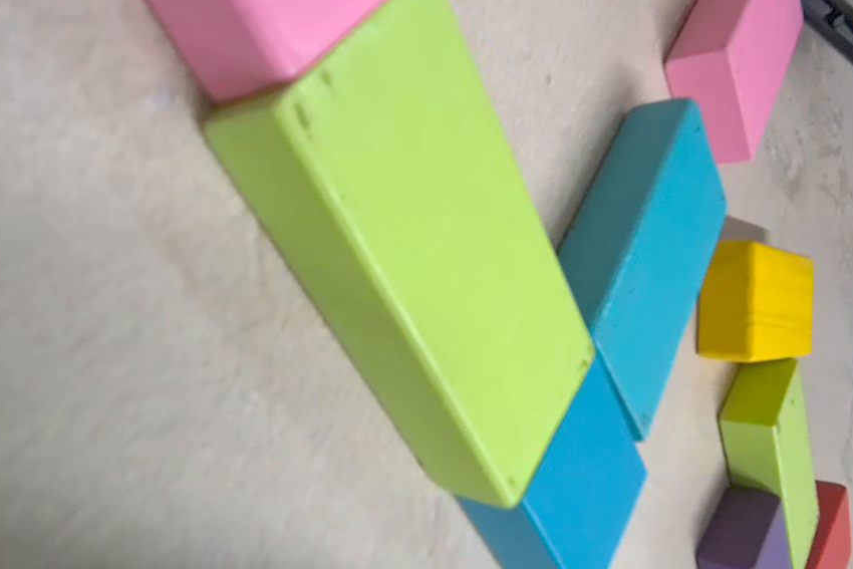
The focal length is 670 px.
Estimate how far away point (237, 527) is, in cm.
7.2
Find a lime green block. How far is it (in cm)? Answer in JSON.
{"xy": [368, 158], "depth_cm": 6.9}
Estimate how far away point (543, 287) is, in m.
0.092
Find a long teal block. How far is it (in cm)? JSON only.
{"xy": [635, 254], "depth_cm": 11.5}
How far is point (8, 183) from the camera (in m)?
0.055
